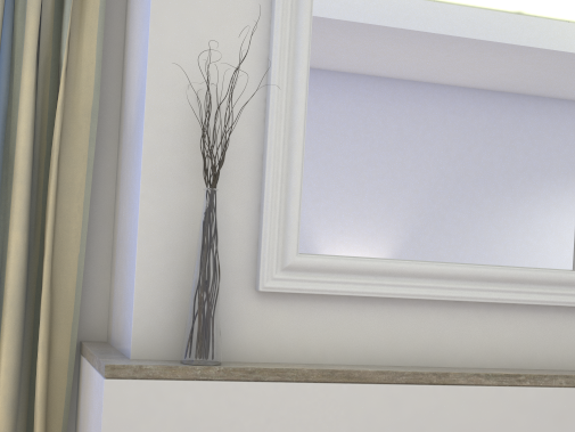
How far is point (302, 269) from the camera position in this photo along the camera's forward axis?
208cm

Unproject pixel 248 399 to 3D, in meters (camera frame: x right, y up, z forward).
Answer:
(-0.08, -0.36, 1.97)

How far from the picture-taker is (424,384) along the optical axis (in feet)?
6.83

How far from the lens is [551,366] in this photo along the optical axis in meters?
2.28

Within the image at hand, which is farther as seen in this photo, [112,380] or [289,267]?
[289,267]

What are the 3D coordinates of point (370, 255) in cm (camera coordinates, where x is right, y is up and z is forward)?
(18, -9, 215)

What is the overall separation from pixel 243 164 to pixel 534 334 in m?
0.78

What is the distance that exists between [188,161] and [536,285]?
2.72ft

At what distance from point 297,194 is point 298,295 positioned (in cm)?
21

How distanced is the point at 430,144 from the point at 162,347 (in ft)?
2.37

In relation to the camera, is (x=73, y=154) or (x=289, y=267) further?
(x=73, y=154)

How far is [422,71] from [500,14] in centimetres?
23

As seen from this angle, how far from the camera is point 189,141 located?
205cm

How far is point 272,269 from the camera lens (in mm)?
2063

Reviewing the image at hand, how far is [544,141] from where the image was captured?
2.28 meters

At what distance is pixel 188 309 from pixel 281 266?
220mm

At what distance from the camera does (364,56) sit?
216 centimetres

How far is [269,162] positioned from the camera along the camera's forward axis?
2.06 meters

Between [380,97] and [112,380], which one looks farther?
[380,97]

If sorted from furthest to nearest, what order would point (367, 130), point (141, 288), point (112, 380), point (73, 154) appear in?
point (73, 154) > point (367, 130) > point (141, 288) > point (112, 380)

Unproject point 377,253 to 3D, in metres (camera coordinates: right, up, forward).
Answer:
(0.19, -0.08, 2.15)

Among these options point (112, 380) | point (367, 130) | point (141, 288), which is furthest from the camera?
point (367, 130)

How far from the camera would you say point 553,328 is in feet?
7.49
